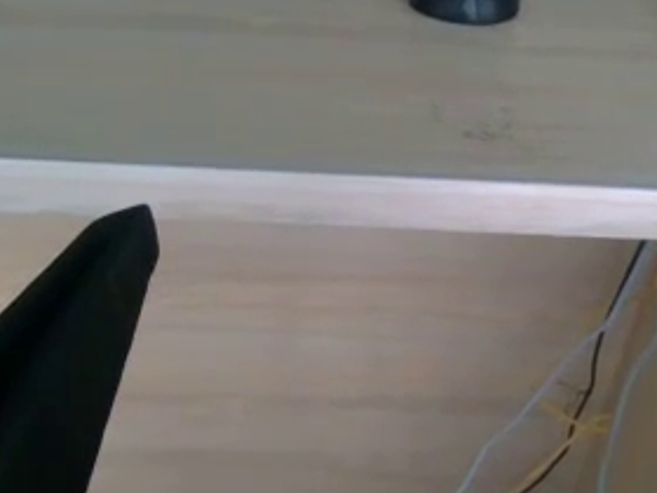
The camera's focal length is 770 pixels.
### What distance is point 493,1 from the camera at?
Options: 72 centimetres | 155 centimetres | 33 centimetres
33 centimetres

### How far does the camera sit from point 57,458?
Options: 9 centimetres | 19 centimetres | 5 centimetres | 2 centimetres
9 centimetres

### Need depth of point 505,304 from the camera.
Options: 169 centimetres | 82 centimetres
82 centimetres

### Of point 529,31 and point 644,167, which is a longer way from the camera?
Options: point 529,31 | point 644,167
point 529,31

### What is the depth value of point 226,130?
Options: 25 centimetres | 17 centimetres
25 centimetres

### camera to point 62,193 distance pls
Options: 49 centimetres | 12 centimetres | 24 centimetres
24 centimetres

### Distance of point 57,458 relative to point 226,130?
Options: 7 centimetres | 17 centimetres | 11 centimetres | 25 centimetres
17 centimetres

